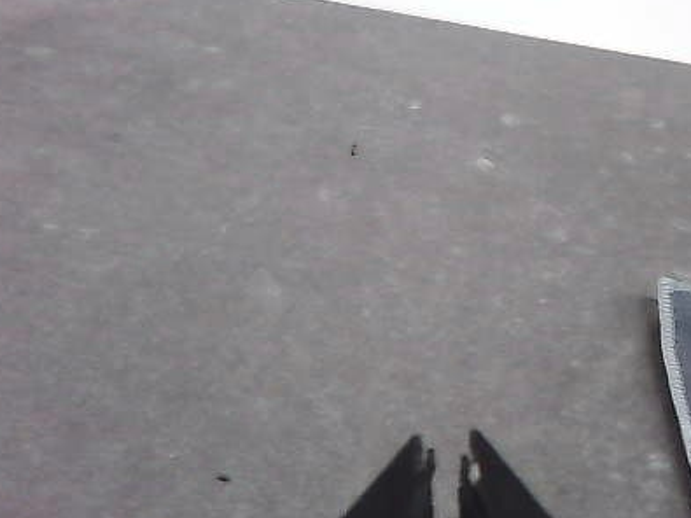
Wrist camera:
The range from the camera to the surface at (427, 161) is 47.1 cm.
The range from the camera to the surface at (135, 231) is 37.6 cm.
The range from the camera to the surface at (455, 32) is 68.7 cm.
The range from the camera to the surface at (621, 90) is 61.6 cm.
